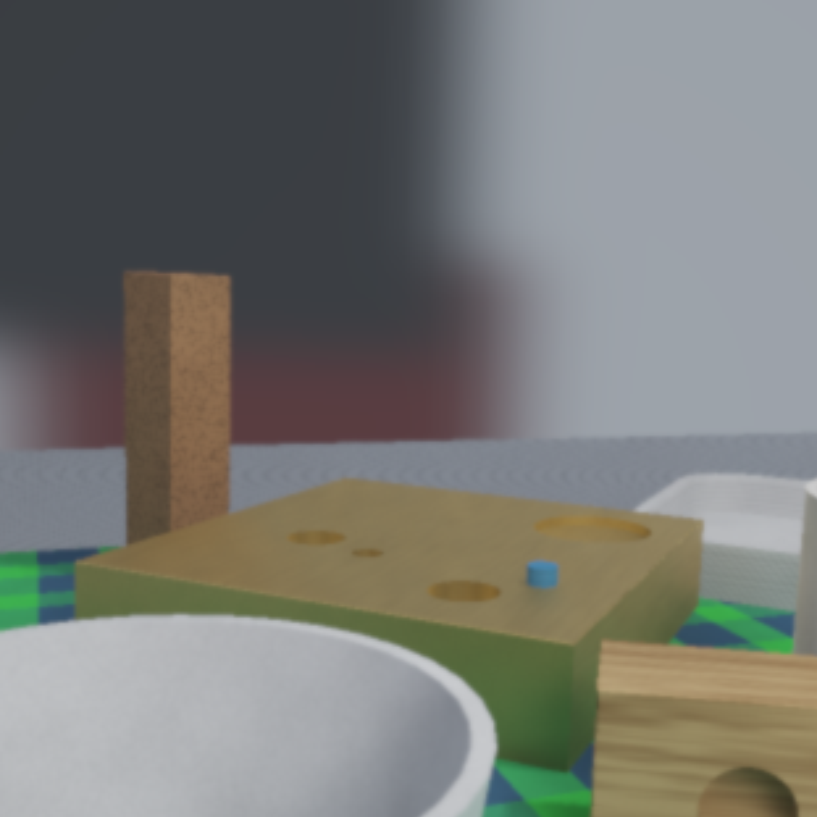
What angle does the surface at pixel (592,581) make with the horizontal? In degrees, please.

0

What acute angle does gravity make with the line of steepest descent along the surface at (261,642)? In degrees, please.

10

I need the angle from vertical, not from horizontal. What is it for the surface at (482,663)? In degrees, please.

0

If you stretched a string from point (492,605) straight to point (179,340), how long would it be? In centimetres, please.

20

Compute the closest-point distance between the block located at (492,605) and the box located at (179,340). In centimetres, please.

2

